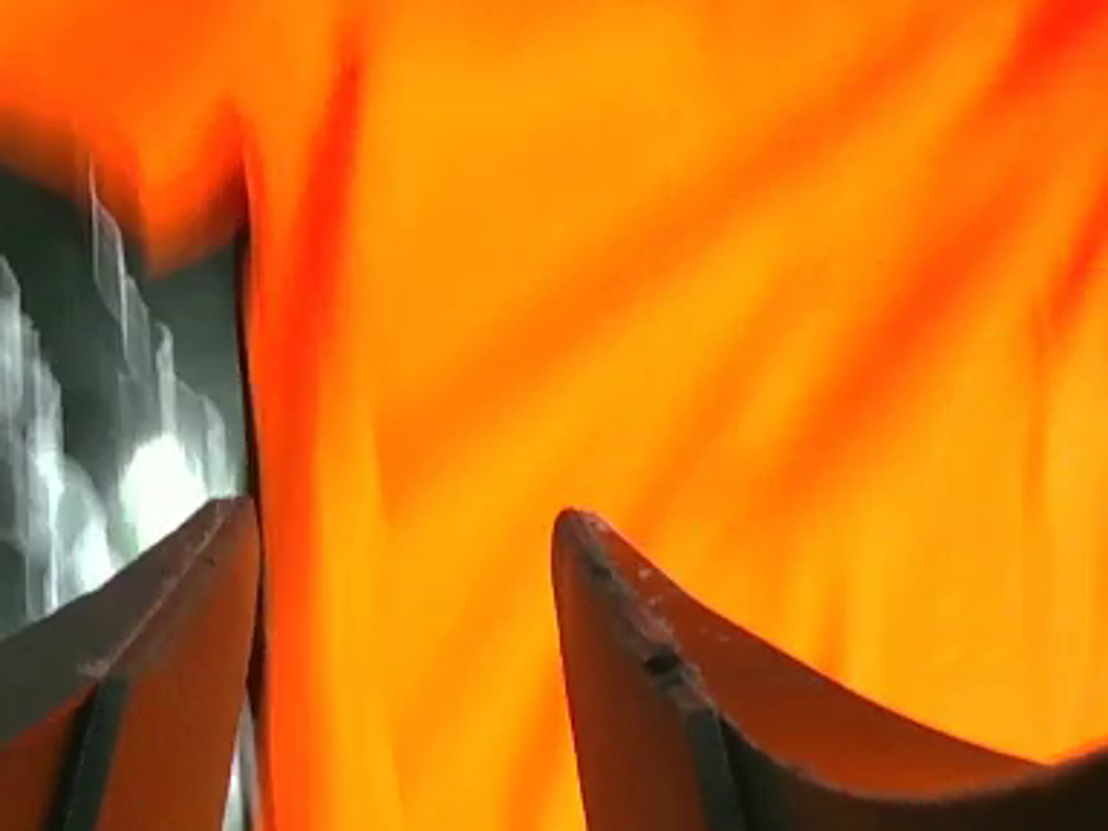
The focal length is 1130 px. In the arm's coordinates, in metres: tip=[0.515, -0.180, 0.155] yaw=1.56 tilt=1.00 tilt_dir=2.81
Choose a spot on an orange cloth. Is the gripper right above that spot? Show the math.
Orange cloth: pixel (740, 180)
Spot straight below the gripper: (162, 499)
Error right in the image ~ 0.174 m
Error up in the image ~ 0.097 m
Image right, in the arm's axes = (cos(yaw), sin(yaw)) = (cos(1.56), sin(1.56)) = (0.011, 1.000)
Image up, in the arm's axes = (-sin(yaw), cos(yaw)) = (-1.000, 0.011)
Move = error right * image right + error up * image up = 0.174 * (0.011, 1.000) + 0.097 * (-1.000, 0.011) = (-0.095, 0.175) m
Goal = tip + move = (0.515, -0.180) + (-0.095, 0.175) = (0.420, -0.005) m
Distance to move = sqrt((-0.095)**2 + 0.175**2) = 0.199 m
Lined up (within 0.02 m)? 0.199 >= 0.02, so no
